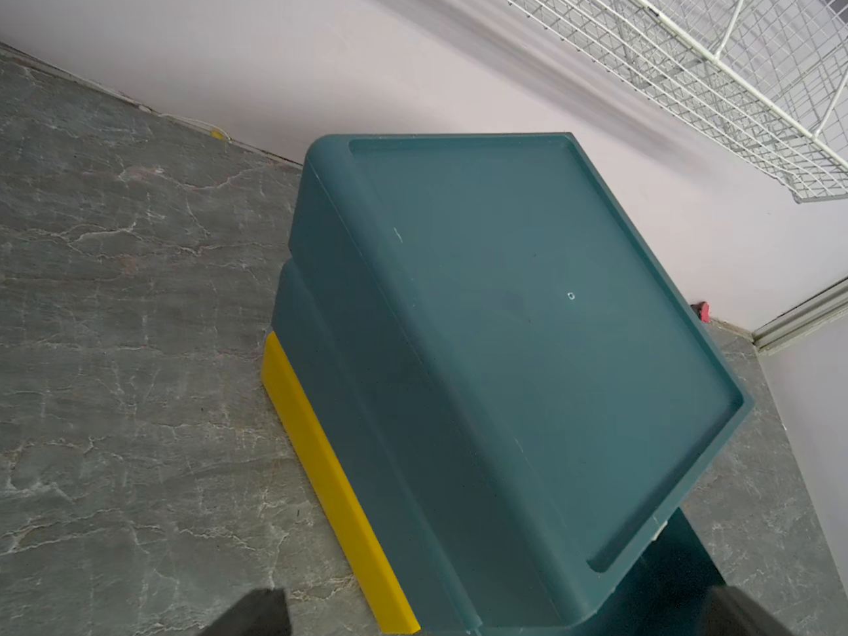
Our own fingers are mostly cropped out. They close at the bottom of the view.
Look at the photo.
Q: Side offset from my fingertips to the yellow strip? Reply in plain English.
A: 0.062 m left to line up with the yellow strip.
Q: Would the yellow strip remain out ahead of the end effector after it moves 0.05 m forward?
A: yes
